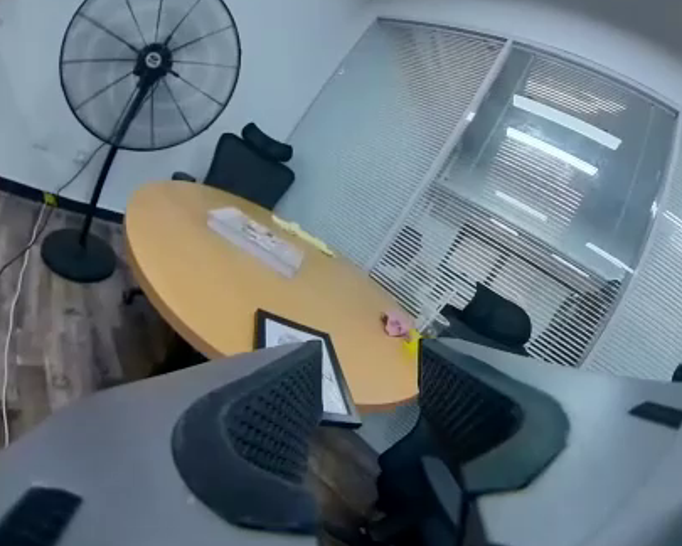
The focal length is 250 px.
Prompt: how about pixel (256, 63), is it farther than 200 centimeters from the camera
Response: no

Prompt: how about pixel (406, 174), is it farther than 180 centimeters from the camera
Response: no

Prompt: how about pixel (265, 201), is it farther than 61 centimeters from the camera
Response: yes

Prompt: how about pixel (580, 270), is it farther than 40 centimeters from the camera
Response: yes

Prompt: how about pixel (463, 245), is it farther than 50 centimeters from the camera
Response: yes

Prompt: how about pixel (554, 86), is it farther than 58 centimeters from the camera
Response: yes

